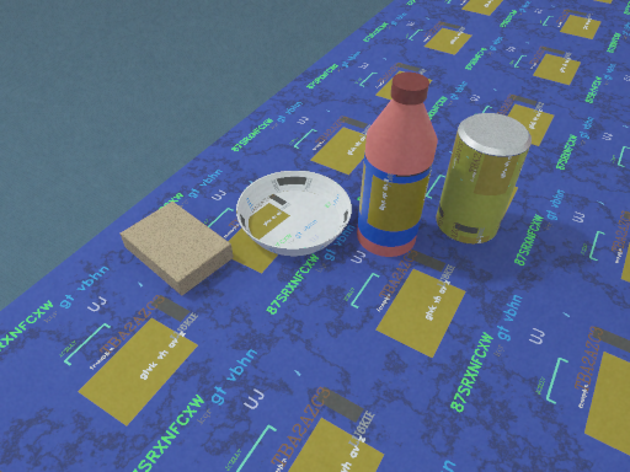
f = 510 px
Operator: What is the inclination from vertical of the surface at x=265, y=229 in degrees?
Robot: 90°
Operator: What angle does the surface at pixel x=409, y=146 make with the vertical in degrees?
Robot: 27°
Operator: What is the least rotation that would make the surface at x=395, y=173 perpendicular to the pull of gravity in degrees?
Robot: 90°
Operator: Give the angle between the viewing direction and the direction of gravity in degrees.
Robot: 44°
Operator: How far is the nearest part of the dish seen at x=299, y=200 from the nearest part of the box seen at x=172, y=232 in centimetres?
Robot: 2 centimetres
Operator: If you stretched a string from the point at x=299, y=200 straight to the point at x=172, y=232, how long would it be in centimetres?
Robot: 15 centimetres
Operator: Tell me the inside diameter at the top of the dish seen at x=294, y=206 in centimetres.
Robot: 12 centimetres
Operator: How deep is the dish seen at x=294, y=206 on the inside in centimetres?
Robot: 2 centimetres
